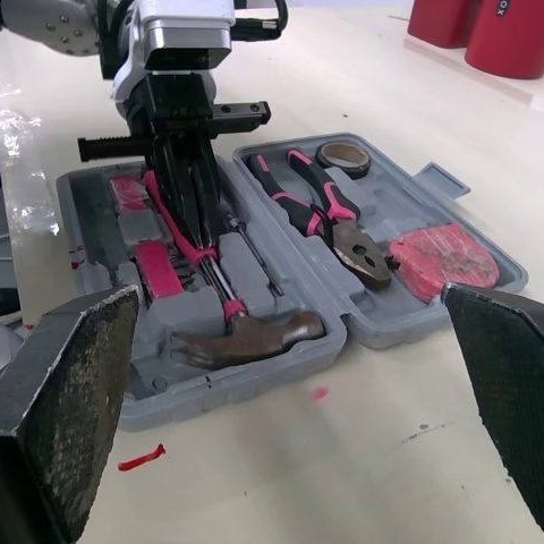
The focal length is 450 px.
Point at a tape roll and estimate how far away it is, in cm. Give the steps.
Pixel: (343, 155)
Edge pixels: (319, 148), (369, 168)
Size in the image = √((369 − 319)² + (168 − 148)²) = 54 px
Actual size ≈ 4.3 cm
Depth = focal length × actual size ÷ size in the image = 450 × 4.3 ÷ 54 = 35.8 cm
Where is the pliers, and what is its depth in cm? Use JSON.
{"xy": [331, 221], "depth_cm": 28.2}
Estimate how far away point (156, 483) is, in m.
0.177
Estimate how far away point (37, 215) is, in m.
0.302
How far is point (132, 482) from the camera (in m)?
0.177
